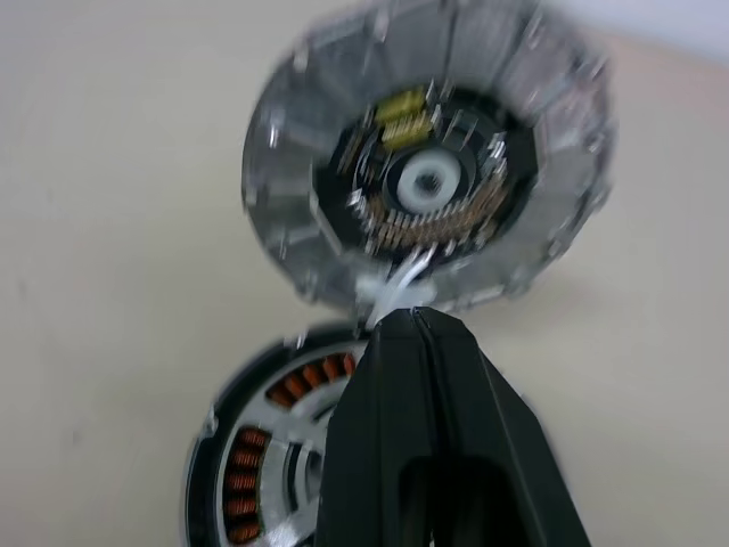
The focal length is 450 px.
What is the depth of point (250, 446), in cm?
11.8
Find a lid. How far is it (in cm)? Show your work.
Location: (426, 154)
Endpoints: (243, 170), (613, 140)
Size in pixels = sqrt((613 - 243)^2 + (170 - 140)^2) = 371 px
Real size ≈ 9.1 cm
Depth = focal length * real size / size in pixels = 450 * 9.1 / 371 = 11.0 cm
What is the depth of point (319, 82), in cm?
9.6
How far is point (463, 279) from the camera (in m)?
0.135
